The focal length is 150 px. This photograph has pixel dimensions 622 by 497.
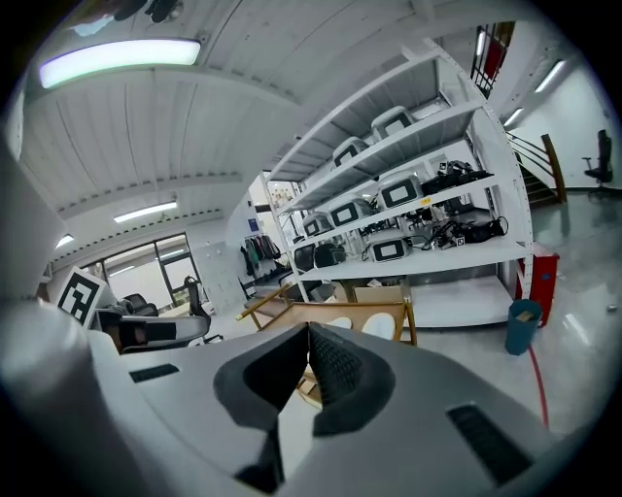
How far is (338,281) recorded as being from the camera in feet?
4.501

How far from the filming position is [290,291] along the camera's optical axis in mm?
2059

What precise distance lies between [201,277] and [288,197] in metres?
3.173

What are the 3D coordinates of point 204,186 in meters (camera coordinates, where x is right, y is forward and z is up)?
(-2.195, 2.553, 1.360)

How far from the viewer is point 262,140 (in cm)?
202.1

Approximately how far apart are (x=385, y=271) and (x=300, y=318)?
696 millimetres

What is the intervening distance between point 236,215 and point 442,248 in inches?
195.39

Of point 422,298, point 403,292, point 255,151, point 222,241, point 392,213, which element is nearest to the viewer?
point 392,213

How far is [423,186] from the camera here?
0.860 meters

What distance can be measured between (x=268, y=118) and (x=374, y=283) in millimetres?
2484

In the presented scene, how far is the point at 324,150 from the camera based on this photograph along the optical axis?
1.363 metres

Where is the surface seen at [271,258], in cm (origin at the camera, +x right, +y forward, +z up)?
(-119.6, 456.2, -22.4)

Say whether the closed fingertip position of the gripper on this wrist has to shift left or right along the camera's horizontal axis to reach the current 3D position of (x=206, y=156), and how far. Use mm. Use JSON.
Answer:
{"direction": "left", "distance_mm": 1643}

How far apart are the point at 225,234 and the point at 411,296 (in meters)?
4.591

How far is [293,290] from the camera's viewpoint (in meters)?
2.047

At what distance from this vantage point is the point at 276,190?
1.591 meters

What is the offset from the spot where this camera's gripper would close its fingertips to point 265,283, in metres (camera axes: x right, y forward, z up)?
(-1.169, 3.722, -0.819)

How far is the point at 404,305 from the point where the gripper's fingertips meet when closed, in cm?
49.8

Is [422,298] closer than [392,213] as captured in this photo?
No

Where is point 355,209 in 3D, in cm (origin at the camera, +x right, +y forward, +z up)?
(35.5, 109.2, 33.1)

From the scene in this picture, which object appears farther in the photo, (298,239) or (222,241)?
(222,241)

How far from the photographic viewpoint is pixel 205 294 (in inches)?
136.81

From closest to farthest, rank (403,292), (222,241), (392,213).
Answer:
(392,213) → (403,292) → (222,241)

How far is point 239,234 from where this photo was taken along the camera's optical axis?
432.6cm

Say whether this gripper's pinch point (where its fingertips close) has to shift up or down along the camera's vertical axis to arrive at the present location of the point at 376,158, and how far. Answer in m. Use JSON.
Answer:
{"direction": "up", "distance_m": 0.759}

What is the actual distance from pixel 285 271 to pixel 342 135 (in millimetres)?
4059

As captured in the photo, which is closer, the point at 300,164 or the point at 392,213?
the point at 392,213
